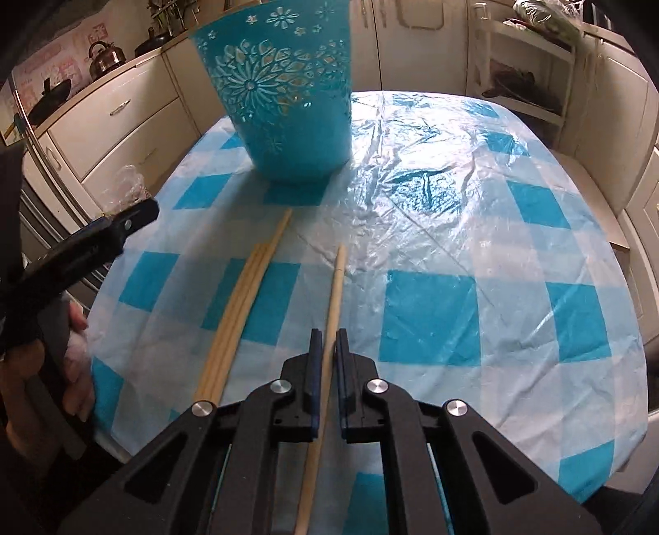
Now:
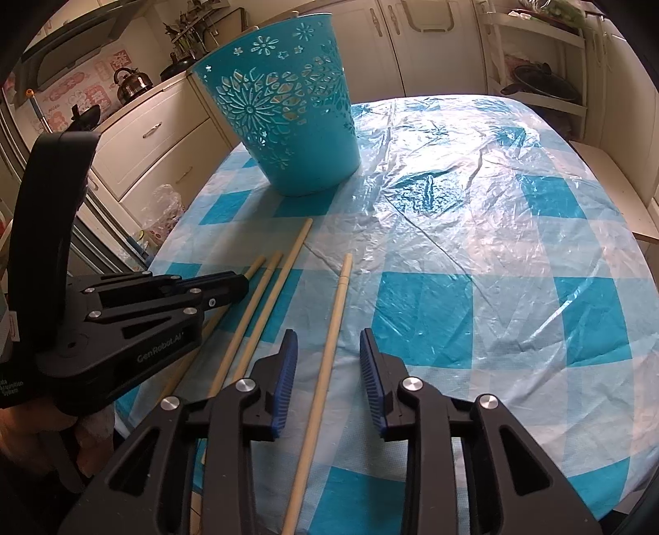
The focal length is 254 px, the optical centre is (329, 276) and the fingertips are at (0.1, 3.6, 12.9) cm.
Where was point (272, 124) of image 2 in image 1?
[273, 104]
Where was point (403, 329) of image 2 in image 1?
[415, 328]
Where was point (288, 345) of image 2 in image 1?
[316, 344]
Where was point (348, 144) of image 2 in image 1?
[345, 133]
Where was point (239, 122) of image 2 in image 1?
[235, 98]
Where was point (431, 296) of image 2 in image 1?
[439, 296]
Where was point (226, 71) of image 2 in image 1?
[233, 40]
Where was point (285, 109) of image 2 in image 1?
[291, 89]
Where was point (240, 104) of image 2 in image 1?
[241, 79]
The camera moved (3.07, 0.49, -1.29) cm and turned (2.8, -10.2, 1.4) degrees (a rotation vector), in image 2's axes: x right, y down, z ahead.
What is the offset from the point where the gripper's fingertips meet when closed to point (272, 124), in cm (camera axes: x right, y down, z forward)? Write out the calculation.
Same point in image 1: (273, 104)
Lens distortion: large, but it mostly cancels out here
With the camera's turn undone = (273, 104) rotated by (-2.8, 10.2, -1.4) degrees = (316, 126)
Shift in x = 316 - 272 = 44 px
Pixels from centre = 316 - 329 = -13 px
Depth = (focal length × move right - pixels from centre × move ahead) / shift = (254 × 3.07 - (-13) × (-1.29)) / 44 = (779.78 - 16.77) / 44 = 763.01 / 44 = 17.3 cm
Right of the camera ≈ -4.6 cm
Down from the camera ≈ -12.2 cm
From the fingertips = (right, down, depth) - fingertips = (-4.6, -12.2, 17.3) - (0.1, 3.6, 12.9) = (-4.7, -15.8, 4.4) cm
Between the fingers? no
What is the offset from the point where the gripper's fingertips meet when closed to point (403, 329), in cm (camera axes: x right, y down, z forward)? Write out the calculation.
Same point in image 1: (415, 328)
Lens distortion: small
With the camera's turn undone = (415, 328) rotated by (-2.8, 10.2, -1.4) degrees = (472, 343)
Shift in x = 472 - 403 = 69 px
Pixels from centre = 472 - 329 = 143 px
Depth = (focal length × move right - pixels from centre × move ahead) / shift = (254 × 3.07 - 143 × (-1.29)) / 69 = (779.78 - (-184.47)) / 69 = 964.25 / 69 = 14.0 cm
Right of the camera ≈ 4.3 cm
Down from the camera ≈ 3.0 cm
From the fingertips = (right, down, depth) - fingertips = (4.3, 3.0, 14.0) - (0.1, 3.6, 12.9) = (4.2, -0.6, 1.1) cm
Between the fingers? maybe
